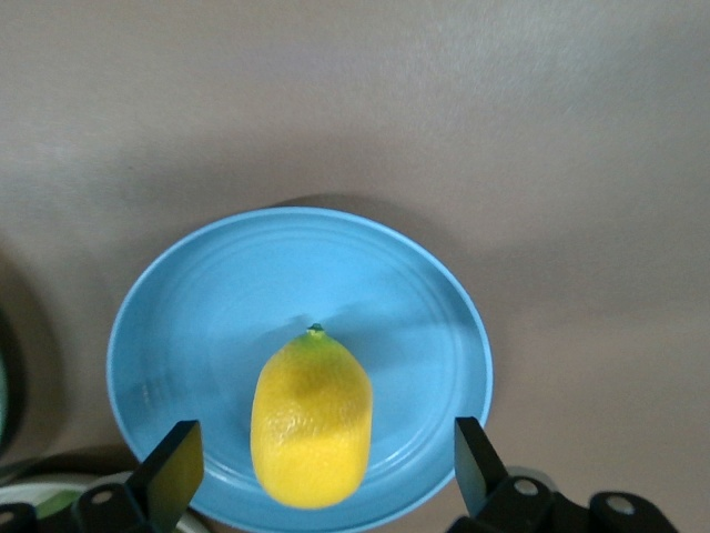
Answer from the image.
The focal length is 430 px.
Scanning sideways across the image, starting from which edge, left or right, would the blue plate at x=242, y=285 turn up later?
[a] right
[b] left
[a]
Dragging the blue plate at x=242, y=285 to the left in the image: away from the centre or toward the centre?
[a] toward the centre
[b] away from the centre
[b]
